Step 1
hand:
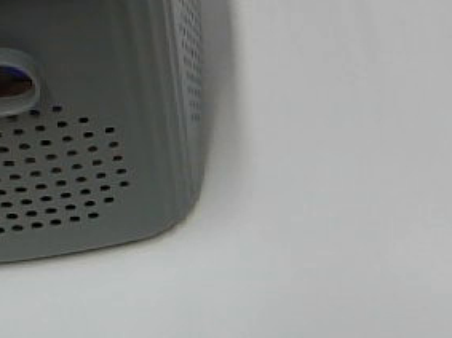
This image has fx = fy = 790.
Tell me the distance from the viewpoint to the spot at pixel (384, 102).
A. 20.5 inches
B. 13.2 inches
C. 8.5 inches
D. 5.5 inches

A. 20.5 inches

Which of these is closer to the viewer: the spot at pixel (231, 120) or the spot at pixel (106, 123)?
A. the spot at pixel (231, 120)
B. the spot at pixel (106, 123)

B. the spot at pixel (106, 123)

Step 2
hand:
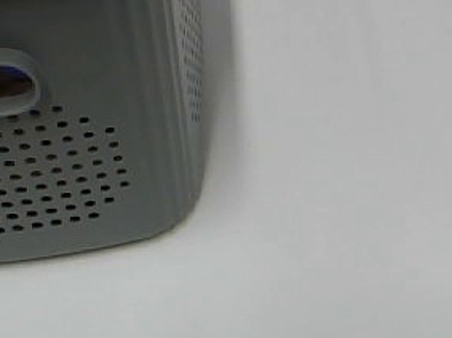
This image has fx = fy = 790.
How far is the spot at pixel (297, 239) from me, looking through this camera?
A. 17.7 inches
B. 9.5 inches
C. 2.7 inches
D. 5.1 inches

A. 17.7 inches

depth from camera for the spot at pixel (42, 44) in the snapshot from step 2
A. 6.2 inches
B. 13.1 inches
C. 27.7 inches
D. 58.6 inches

B. 13.1 inches

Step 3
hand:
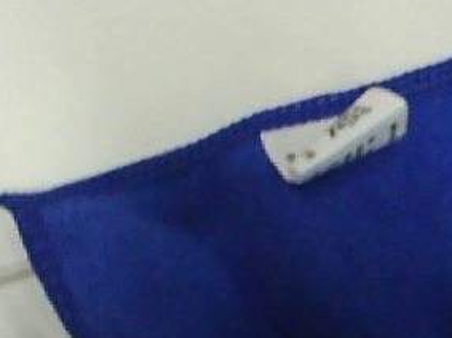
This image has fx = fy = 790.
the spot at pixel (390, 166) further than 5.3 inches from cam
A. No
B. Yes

B. Yes

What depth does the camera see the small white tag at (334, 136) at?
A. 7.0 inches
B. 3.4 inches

A. 7.0 inches

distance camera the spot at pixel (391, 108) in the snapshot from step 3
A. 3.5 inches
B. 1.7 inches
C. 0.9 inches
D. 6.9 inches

D. 6.9 inches

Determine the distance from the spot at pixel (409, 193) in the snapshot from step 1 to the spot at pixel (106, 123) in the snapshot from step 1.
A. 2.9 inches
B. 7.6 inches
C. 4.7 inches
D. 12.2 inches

B. 7.6 inches

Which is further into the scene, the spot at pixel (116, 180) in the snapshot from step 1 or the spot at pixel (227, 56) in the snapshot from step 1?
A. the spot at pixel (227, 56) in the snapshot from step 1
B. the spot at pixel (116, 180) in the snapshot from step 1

A. the spot at pixel (227, 56) in the snapshot from step 1

